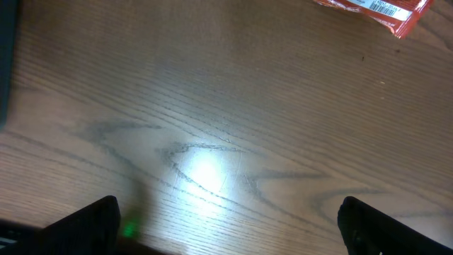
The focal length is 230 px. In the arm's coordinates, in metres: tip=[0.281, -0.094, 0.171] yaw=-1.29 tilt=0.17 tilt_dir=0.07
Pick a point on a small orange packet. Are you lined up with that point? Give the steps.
Small orange packet: at (397, 13)
Where the gripper would land: (221, 112)
Gap right in the image ≈ 0.172 m
Gap up in the image ≈ 0.105 m
Image right, in the arm's axes = (cos(yaw), sin(yaw)) = (cos(-1.29), sin(-1.29)) = (0.277, -0.961)
Image up, in the arm's axes = (-sin(yaw), cos(yaw)) = (0.961, 0.277)
Move = gap right * image right + gap up * image up = 0.172 * (0.277, -0.961) + 0.105 * (0.961, 0.277) = (0.149, -0.136) m
Target = tip + move = (0.281, -0.094) + (0.149, -0.136) = (0.430, -0.230) m
Length of the move = sqrt(0.149^2 + (-0.136)^2) = 0.202 m
Lined up (within 0.02 m)? 0.202 >= 0.02, so no
